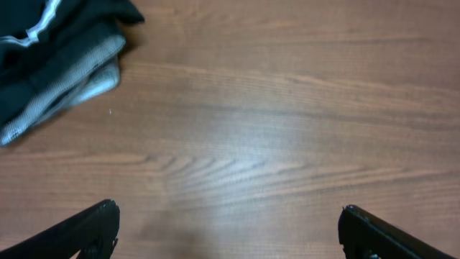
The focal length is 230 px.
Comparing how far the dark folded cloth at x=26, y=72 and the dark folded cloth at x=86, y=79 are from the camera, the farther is the dark folded cloth at x=86, y=79.
